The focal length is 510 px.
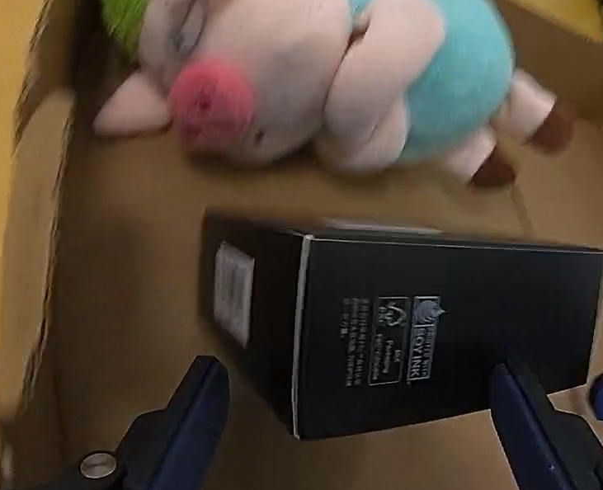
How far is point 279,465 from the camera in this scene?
7.07 inches

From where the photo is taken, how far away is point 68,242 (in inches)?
7.27

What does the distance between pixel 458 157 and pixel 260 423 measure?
15.6cm

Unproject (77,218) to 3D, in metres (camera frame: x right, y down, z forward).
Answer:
(-0.091, -0.010, 0.190)

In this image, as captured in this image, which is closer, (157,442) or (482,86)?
(157,442)

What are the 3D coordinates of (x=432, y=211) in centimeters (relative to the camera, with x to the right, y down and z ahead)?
(7.0, -1.8, 26.7)

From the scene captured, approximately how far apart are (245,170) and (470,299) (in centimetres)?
14.4

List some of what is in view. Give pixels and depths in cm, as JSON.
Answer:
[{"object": "black carton", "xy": [407, 322], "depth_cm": 10.7}, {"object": "plush pig", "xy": [300, 58], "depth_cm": 16.5}, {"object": "cardboard box", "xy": [52, 124], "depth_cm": 11.5}]

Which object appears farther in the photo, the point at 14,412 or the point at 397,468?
the point at 397,468

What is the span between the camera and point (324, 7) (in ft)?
0.537

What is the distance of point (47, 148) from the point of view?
11.1cm

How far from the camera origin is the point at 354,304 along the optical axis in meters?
0.103

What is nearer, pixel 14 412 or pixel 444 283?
pixel 14 412

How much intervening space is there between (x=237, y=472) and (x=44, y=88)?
146mm

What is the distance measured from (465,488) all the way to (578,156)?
28.7 cm

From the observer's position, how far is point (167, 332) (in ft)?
0.613

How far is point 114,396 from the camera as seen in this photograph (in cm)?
16.8

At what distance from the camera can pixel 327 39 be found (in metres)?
0.164
